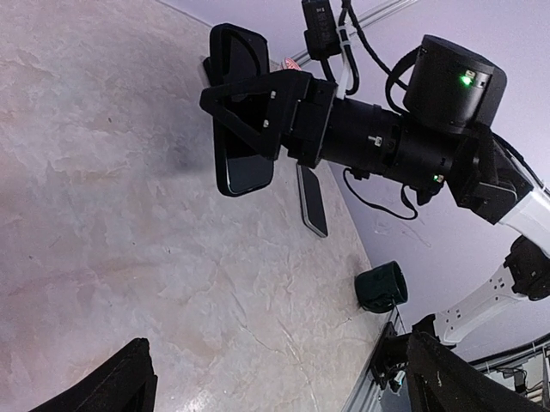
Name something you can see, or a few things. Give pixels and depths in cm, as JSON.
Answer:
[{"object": "slab", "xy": [247, 172], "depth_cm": 27.4}]

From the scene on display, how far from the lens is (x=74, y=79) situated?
23.0 cm

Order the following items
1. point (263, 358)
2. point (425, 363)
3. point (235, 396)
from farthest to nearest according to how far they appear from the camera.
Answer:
point (263, 358)
point (235, 396)
point (425, 363)

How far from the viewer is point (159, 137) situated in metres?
0.304

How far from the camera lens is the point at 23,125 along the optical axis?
0.175 metres

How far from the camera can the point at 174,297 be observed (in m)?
0.246

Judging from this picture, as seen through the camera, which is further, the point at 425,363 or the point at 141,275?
the point at 141,275

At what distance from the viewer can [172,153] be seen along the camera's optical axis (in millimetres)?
312

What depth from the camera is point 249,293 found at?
328 millimetres

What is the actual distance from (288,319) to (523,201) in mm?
301

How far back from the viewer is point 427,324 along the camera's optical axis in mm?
521

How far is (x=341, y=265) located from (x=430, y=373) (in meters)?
0.504

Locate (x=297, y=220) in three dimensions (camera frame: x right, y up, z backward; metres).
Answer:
(0.035, -0.022, -0.490)

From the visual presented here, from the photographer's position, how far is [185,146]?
0.334m

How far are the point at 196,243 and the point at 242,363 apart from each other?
13.0cm

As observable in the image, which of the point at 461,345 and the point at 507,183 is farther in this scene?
the point at 461,345

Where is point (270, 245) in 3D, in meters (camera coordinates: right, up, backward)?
(-0.007, -0.051, -0.399)

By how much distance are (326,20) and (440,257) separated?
0.675m
